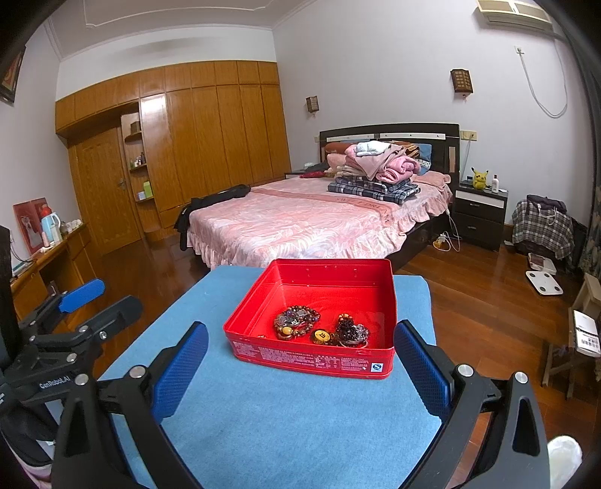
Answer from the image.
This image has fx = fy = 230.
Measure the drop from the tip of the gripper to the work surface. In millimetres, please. I'd estimate 199 mm.
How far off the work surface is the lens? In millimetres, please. The camera is at 289 mm.
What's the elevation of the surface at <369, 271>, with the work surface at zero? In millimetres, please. Its height is 43 mm.
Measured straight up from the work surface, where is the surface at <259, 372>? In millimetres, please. Its height is 0 mm.
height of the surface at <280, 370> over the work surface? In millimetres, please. Its height is 0 mm.
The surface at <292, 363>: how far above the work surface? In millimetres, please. Its height is 23 mm.
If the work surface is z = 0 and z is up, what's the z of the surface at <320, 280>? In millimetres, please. It's 17 mm up.
